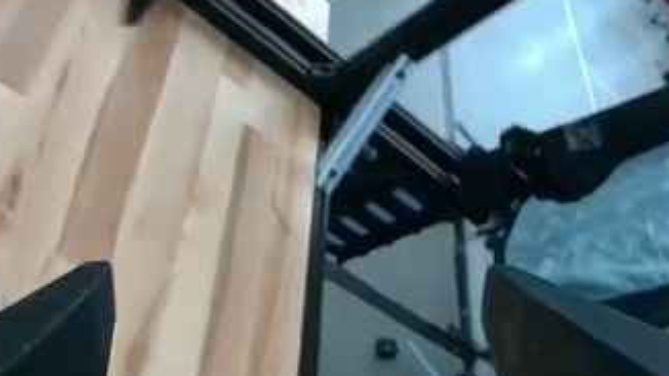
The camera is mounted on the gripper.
pixel <612, 165> depth from viewpoint:
0.85 m.
farther from camera (pixel <663, 103> vs pixel <594, 3>):
Pixel <594, 3>.
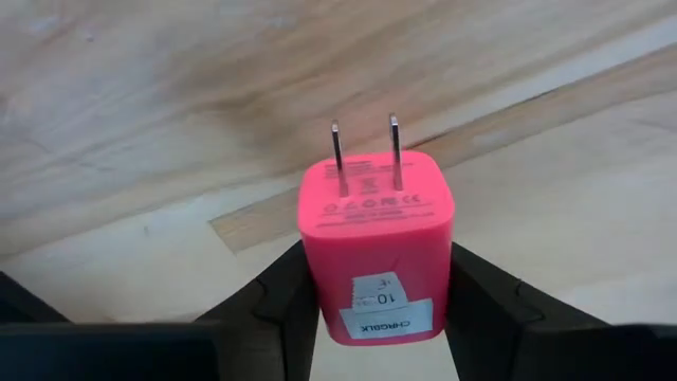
pixel <349, 125> depth from viewpoint:
0.10 m.
farther from camera (pixel <71, 188> vs pixel <452, 288>):
Pixel <71, 188>.
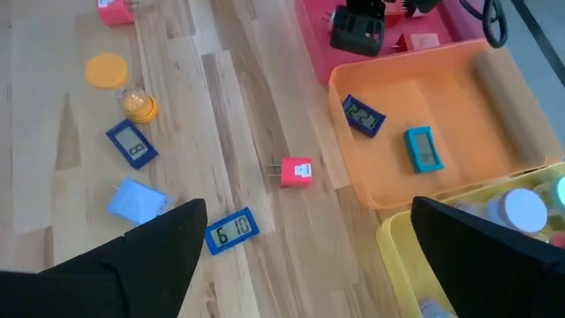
pixel <282, 200> depth from viewpoint:
0.37 m.
